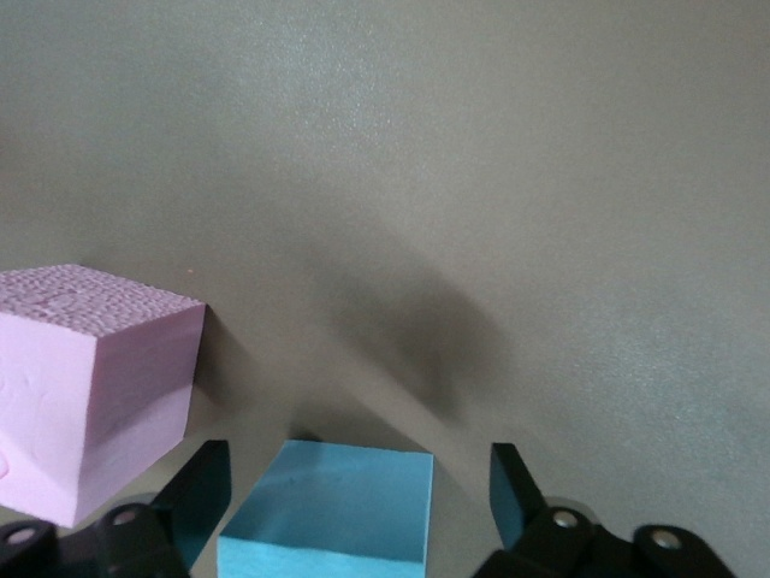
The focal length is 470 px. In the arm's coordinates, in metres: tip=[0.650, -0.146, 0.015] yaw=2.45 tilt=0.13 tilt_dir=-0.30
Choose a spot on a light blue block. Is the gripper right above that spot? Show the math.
Light blue block: at (335, 511)
Going straight down, the gripper lands at: (359, 470)
Error right in the image: about -0.005 m
Error up in the image: about -0.004 m
Image right, in the arm's axes = (cos(yaw), sin(yaw)) = (cos(2.45), sin(2.45)) = (-0.770, 0.638)
Image up, in the arm's axes = (-sin(yaw), cos(yaw)) = (-0.638, -0.770)
Move = error right * image right + error up * image up = -0.005 * (-0.770, 0.638) + (-0.004) * (-0.638, -0.770) = (0.006, 0.000) m
Goal = tip + move = (0.650, -0.146) + (0.006, 0.000) = (0.656, -0.146) m
Distance to move = sqrt(0.006^2 + 0.000^2) = 0.006 m
Lined up (within 0.02 m)? 0.006 < 0.02, so yes
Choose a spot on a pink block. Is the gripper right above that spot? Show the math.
Pink block: at (100, 346)
Going straight down, the gripper lands at: (359, 470)
Error right in the image: about -0.067 m
Error up in the image: about 0.054 m
Image right, in the arm's axes = (cos(yaw), sin(yaw)) = (cos(2.45), sin(2.45)) = (-0.770, 0.638)
Image up, in the arm's axes = (-sin(yaw), cos(yaw)) = (-0.638, -0.770)
Move = error right * image right + error up * image up = -0.067 * (-0.770, 0.638) + 0.054 * (-0.638, -0.770) = (0.017, -0.084) m
Goal = tip + move = (0.650, -0.146) + (0.017, -0.084) = (0.667, -0.230) m
Distance to move = sqrt(0.017^2 + (-0.084)^2) = 0.086 m
Lined up (within 0.02 m)? 0.086 >= 0.02, so no
